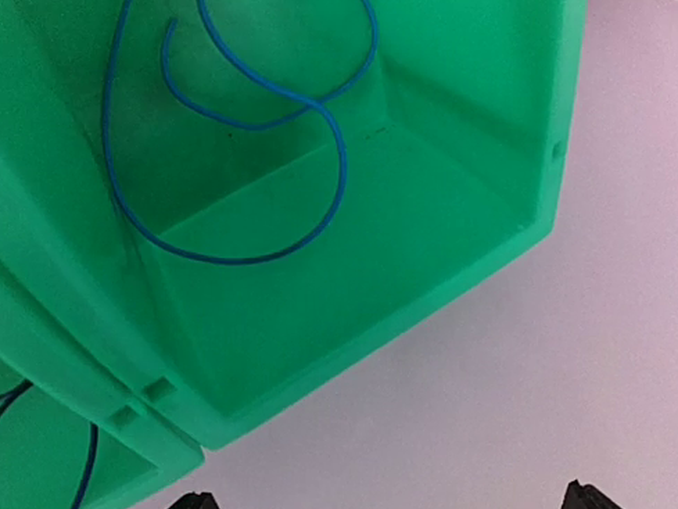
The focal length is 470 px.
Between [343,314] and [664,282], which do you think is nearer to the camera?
[343,314]

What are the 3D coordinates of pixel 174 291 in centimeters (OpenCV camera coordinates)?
(-5.0, 1.1, 13.6)

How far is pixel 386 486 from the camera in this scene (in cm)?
16.6

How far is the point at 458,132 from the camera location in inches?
5.70

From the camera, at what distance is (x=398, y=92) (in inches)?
6.39

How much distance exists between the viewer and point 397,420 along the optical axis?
176 millimetres

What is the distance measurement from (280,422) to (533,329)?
0.115 metres

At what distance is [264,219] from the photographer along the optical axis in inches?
5.99

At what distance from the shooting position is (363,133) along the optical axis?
0.174 meters

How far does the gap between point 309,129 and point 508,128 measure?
70 mm

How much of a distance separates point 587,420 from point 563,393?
14mm

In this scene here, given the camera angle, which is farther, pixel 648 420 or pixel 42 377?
pixel 648 420

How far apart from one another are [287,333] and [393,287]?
0.100ft

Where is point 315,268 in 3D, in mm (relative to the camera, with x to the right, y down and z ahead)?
(-7, 4, 135)

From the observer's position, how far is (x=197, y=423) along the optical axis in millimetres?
100

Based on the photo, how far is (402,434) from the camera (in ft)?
0.566
